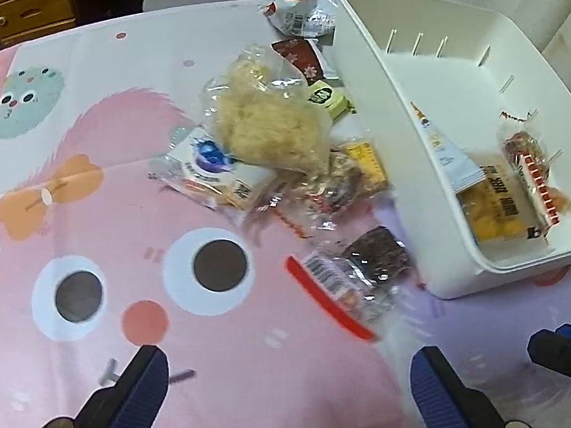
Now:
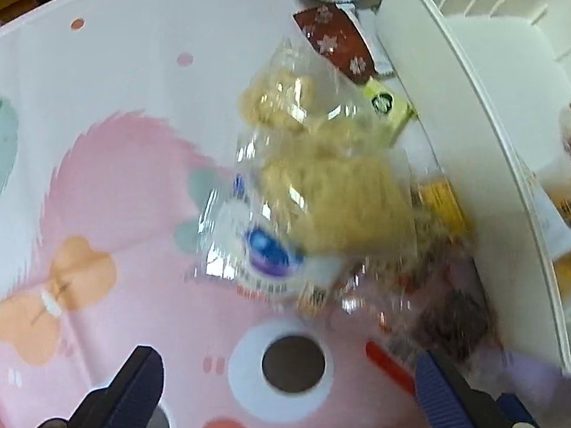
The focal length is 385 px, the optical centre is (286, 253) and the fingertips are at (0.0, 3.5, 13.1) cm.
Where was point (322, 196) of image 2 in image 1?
[252, 117]
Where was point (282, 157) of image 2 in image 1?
[229, 95]
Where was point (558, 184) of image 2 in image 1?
[481, 155]
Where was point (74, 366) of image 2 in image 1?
[45, 243]
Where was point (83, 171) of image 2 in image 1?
[99, 118]
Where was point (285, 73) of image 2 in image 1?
[248, 60]
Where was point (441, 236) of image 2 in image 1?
[355, 169]
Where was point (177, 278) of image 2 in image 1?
[144, 186]
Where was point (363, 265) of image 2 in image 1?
[288, 186]
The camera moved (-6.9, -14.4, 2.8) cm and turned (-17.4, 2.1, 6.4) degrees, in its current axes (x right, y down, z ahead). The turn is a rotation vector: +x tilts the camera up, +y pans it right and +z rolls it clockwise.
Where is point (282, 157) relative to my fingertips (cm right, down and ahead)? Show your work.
Match in image 1: (229, 95)
Lens distortion: too large to triangulate
Depth by eye ≈ 19.7 cm
Right of the camera = (x - centre x) · depth / focal length = (282 - 286) · 19.7 / 385 = -0.2 cm
Down from the camera = (y - centre y) · depth / focal length = (157 - 253) · 19.7 / 385 = -4.9 cm
Offset = (right, down, depth) - fingertips = (-0.2, -4.9, 19.7) - (0.0, 3.5, 13.1) = (-0.2, -8.4, 6.6) cm
Between the fingers? no
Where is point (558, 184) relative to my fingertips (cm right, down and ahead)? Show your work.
Match in image 1: (481, 155)
Lens distortion: noticeable, but triangulation still works here
With the camera's turn undone = (481, 155) rotated by (17.4, -2.1, -6.4) degrees = (470, -6)
Shift in y = -6 - 184 = -190 px
Pixels from centre = -6 - 253 = -259 px
Depth = (focal length · move down - pixels from centre · move ahead) / shift = (385 · (-14.4) - (-259) · 2.8) / (-190) = (-5544 - (-725.2)) / (-190) = -4818.8 / (-190) = 25.4 cm
Right of the camera ≈ 22.4 cm
Down from the camera ≈ -5.7 cm
Offset = (right, down, depth) - fingertips = (22.4, -5.7, 25.4) - (0.0, 3.5, 13.1) = (22.4, -9.2, 12.3) cm
Between the fingers? no
